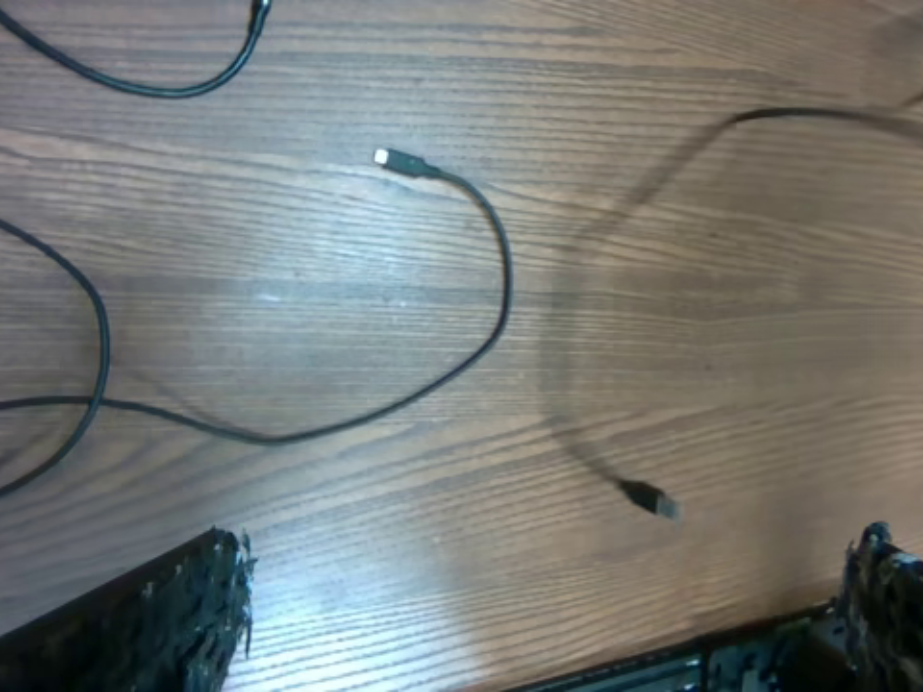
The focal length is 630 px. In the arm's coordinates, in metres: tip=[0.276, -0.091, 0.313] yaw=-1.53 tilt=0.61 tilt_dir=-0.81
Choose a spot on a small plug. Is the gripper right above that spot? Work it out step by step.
Small plug: pixel (639, 491)
Going straight down, the gripper lands at: (307, 367)
Gap right in the image ≈ 0.248 m
Gap up in the image ≈ -0.109 m
Image right, in the arm's axes = (cos(yaw), sin(yaw)) = (cos(-1.53), sin(-1.53)) = (0.041, -0.999)
Image up, in the arm's axes = (-sin(yaw), cos(yaw)) = (0.999, 0.041)
Move = gap right × image right + gap up × image up = 0.248 × (0.041, -0.999) + (-0.109) × (0.999, 0.041) = (-0.099, -0.252) m
Target = tip + move = (0.276, -0.091) + (-0.099, -0.252) = (0.177, -0.343) m
Length of the move = √((-0.099)² + (-0.252)²) = 0.271 m
Lined up (within 0.02 m)? 0.271 ≥ 0.02, so no
